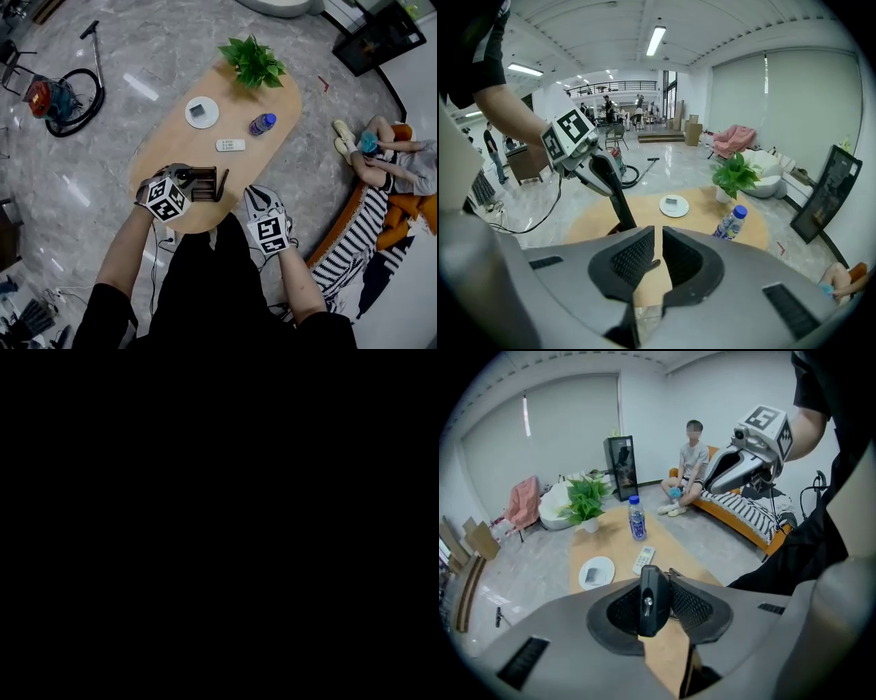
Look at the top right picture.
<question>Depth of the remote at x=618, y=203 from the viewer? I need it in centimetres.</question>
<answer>The remote at x=618, y=203 sits about 24.7 centimetres away.</answer>
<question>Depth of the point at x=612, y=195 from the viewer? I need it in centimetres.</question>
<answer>The point at x=612, y=195 sits about 23.2 centimetres away.</answer>
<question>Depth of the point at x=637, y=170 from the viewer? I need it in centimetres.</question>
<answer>The point at x=637, y=170 sits about 172.9 centimetres away.</answer>
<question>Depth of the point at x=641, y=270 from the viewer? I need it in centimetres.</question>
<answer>The point at x=641, y=270 sits about 7.5 centimetres away.</answer>
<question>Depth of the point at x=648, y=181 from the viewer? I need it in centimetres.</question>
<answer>The point at x=648, y=181 sits about 151.8 centimetres away.</answer>
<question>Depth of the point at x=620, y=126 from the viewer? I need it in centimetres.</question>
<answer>The point at x=620, y=126 sits about 243.4 centimetres away.</answer>
